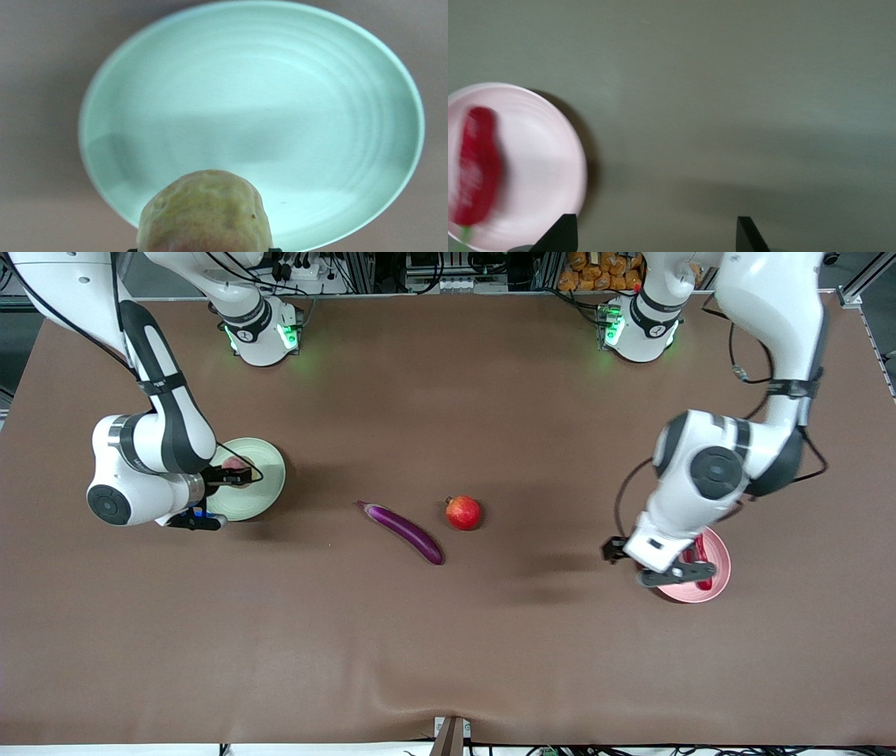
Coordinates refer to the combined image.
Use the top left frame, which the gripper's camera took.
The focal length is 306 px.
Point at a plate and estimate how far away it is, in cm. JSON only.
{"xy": [286, 119], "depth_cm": 20.3}
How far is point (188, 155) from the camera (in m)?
0.225
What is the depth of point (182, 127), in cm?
21.0
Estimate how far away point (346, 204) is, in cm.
24.2
